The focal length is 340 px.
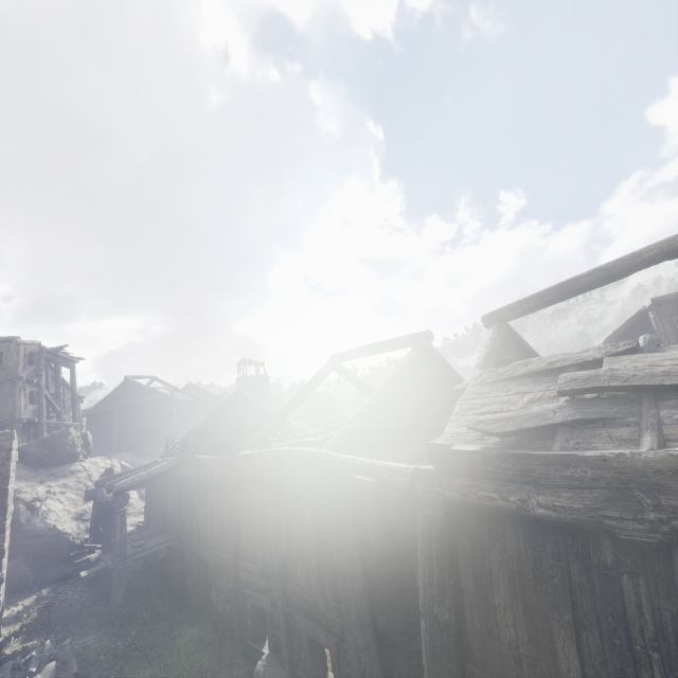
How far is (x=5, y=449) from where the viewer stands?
37.1ft

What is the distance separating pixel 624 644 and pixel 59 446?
24.7 metres

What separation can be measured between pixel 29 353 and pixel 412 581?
30038 mm

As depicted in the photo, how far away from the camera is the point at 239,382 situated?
1734 inches

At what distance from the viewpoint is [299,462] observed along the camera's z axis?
7.93 m

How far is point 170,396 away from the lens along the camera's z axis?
126ft

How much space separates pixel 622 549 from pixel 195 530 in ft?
42.1

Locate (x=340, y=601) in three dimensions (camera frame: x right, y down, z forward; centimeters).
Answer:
(3, 501, 647)

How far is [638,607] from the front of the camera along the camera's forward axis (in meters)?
3.49

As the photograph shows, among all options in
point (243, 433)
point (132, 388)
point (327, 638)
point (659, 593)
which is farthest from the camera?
point (132, 388)

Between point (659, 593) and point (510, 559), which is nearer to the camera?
point (659, 593)

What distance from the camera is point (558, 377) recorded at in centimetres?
554

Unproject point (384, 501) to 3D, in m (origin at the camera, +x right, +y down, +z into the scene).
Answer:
(1.05, 3.78, 7.87)

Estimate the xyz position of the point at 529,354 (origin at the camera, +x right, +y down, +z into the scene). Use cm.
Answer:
(542, 44, 966)

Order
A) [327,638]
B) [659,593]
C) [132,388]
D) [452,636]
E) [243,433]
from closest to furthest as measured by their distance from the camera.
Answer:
[659,593]
[452,636]
[327,638]
[243,433]
[132,388]

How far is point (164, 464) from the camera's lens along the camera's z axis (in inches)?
531

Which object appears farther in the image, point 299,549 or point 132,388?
point 132,388

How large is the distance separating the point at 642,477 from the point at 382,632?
5.97 meters

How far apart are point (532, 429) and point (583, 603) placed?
76.2 inches

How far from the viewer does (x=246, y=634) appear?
911cm

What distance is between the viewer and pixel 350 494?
7.43 meters

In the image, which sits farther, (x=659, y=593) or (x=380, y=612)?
(x=380, y=612)

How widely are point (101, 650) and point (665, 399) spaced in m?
14.5
